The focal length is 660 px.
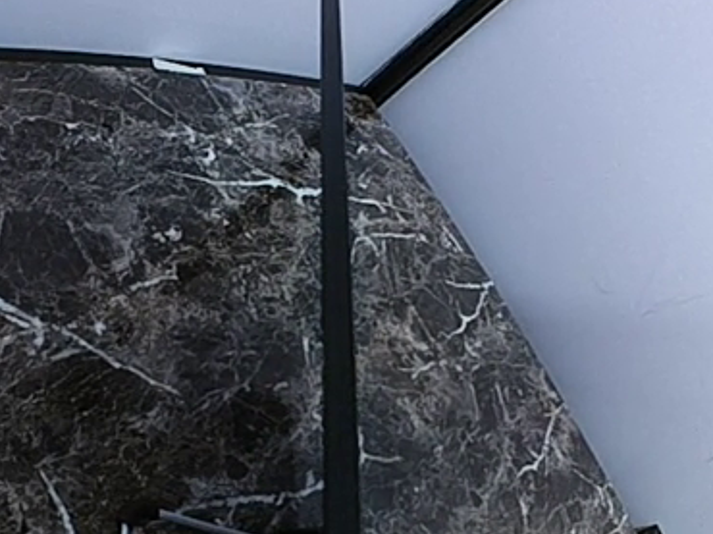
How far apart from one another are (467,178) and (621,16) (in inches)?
11.98

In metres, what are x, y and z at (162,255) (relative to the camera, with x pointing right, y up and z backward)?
(-0.131, 0.009, -0.435)

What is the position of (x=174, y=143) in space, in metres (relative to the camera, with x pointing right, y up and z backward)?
(-0.145, 0.100, -0.512)

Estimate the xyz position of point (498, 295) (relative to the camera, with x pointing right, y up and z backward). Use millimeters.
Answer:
(173, -34, -797)

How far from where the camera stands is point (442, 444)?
1.789ft

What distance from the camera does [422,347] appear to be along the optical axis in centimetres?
60.6

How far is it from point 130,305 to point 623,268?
0.622 m

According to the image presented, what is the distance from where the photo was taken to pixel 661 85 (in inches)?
29.05

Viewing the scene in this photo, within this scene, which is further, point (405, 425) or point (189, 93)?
point (189, 93)

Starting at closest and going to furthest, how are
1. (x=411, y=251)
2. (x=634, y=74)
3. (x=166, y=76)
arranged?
(x=166, y=76) → (x=411, y=251) → (x=634, y=74)

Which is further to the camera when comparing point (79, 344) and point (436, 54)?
point (436, 54)

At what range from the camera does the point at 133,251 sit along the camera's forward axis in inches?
16.47

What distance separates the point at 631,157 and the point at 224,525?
25.85 inches

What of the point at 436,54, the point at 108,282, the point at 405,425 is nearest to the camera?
the point at 108,282

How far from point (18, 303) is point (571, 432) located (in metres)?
0.628

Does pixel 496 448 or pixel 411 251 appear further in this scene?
pixel 411 251

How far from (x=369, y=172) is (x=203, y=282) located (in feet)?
1.069

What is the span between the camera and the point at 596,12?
76.8cm

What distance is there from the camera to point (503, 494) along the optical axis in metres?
0.570

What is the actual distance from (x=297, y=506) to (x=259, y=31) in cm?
47.6

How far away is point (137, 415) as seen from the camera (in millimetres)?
350

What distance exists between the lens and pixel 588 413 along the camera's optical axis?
32.79 inches

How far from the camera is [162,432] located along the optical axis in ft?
1.168
